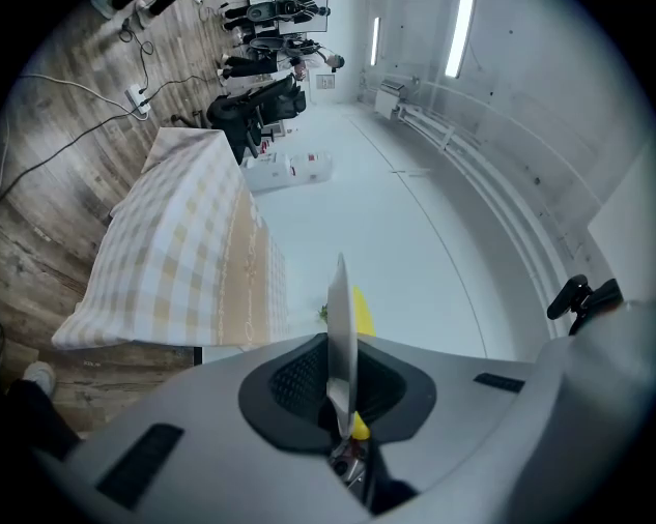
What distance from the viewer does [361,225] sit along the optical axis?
133.7 centimetres

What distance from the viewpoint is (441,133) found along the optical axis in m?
1.374

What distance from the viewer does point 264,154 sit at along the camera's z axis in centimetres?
146.1

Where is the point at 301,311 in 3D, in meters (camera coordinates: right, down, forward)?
(-0.176, 0.323, 0.993)

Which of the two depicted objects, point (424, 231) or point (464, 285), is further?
point (424, 231)

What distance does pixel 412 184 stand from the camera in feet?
5.351

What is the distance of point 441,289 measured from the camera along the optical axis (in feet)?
3.420

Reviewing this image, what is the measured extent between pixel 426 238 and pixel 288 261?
1.207 meters

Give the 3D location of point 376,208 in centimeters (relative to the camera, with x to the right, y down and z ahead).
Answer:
(47.4, -51.8, 143.3)

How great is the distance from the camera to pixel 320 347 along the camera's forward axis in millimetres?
98

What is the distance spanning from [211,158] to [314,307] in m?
0.934

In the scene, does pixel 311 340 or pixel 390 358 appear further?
pixel 311 340

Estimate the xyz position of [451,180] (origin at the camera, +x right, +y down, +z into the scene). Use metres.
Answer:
(1.757, -1.144, 1.718)

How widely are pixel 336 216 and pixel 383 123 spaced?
332.9 cm

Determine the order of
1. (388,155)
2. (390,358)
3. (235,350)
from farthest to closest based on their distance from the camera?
(388,155)
(235,350)
(390,358)

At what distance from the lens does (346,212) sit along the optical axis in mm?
1411

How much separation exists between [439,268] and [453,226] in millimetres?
603

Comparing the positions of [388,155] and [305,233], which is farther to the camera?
[388,155]

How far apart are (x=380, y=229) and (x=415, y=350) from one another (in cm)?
134.8

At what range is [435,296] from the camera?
40.12 inches

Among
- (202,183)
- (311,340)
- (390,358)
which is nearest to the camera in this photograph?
(390,358)

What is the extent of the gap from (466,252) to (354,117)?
3.995 metres

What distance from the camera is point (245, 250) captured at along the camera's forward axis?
1.726 feet
